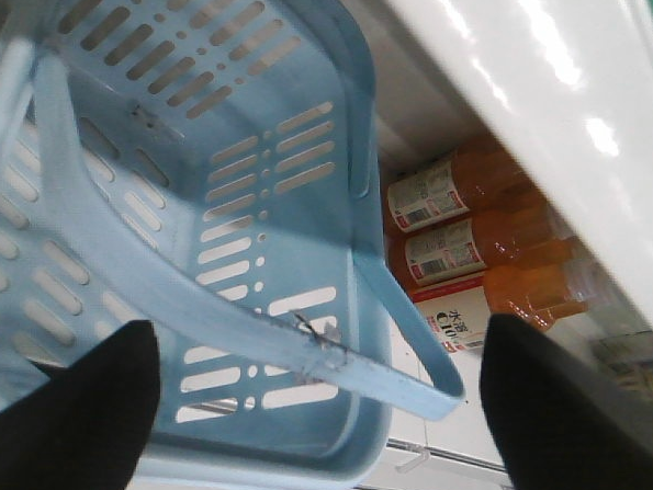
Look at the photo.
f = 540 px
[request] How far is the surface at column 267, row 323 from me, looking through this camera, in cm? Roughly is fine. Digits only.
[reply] 13
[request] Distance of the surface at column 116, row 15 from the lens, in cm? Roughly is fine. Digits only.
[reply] 32
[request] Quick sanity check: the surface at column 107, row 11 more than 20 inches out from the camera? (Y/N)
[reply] N.
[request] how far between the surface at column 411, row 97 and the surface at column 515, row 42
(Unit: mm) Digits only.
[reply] 467
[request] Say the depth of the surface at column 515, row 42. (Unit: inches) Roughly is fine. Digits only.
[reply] 6
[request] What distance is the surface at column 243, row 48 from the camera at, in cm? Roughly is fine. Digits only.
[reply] 34
